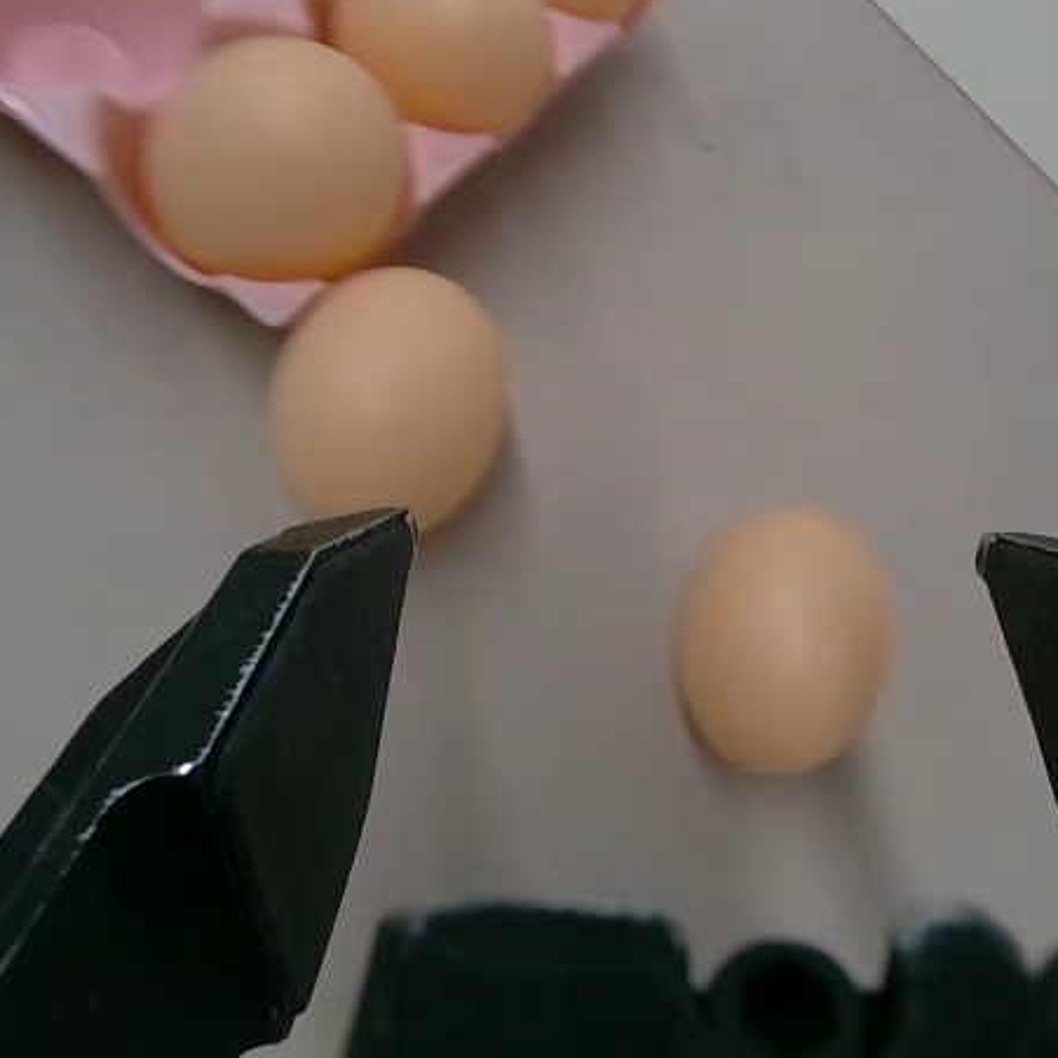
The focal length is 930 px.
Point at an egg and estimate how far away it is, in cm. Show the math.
Pixel: (789, 611)
Edge pixels: (725, 759), (842, 526)
Span in pixels = √((842 − 725)² + (759 − 526)²) = 261 px
True span ≈ 4.6 cm
Distance = focal length × true span / span in pixels = 930 × 4.6 / 261 = 16.4 cm
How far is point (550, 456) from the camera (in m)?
0.18
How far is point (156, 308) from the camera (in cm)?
16.9
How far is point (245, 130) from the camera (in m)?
0.14
